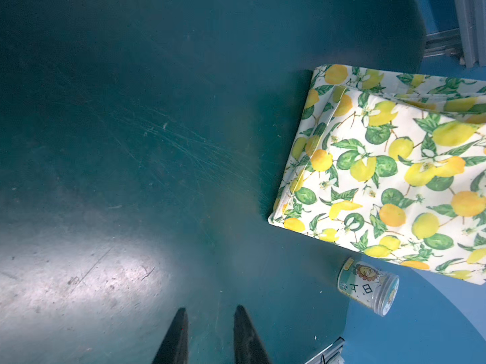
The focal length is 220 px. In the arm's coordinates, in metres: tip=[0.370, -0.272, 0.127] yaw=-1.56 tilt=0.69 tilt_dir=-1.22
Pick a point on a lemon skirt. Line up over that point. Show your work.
Lemon skirt: pixel (408, 174)
Where the gripper would land: (128, 213)
Offset right in the image ≈ 0.226 m
Offset up in the image ≈ 0.019 m
Image right, in the arm's axes = (cos(yaw), sin(yaw)) = (cos(-1.56), sin(-1.56)) = (0.011, -1.000)
Image up, in the arm's axes = (-sin(yaw), cos(yaw)) = (1.000, 0.011)
Move = offset right × image right + offset up × image up = 0.226 × (0.011, -1.000) + 0.019 × (1.000, 0.011) = (0.021, -0.226) m
New position = tip + move = (0.370, -0.272) + (0.021, -0.226) = (0.391, -0.498) m
Distance to move = √(0.021² + (-0.226)²) = 0.227 m
Lined up to begin with (within 0.02 m)? 0.227 ≥ 0.02, so no
